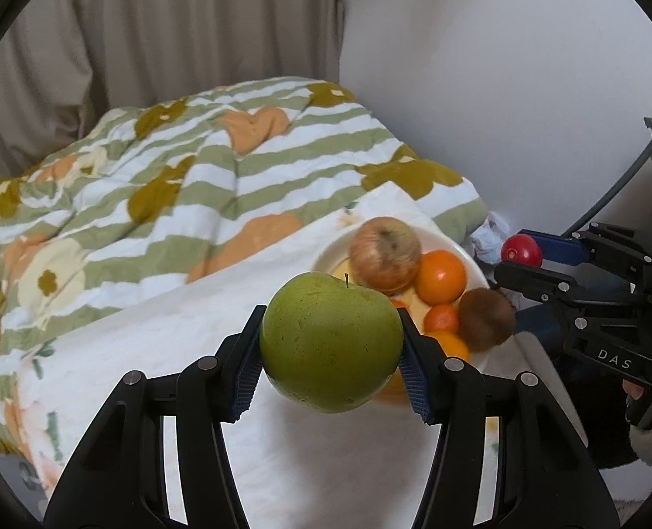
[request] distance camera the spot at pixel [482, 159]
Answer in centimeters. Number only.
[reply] 65.2
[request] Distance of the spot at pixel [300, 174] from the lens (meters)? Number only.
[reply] 0.627
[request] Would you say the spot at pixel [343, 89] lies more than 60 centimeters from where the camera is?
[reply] Yes.
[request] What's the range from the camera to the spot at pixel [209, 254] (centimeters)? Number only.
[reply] 46.7
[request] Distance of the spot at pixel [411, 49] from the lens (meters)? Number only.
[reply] 0.646
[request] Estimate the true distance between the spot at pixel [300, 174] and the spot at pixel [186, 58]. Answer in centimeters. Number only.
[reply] 86.8
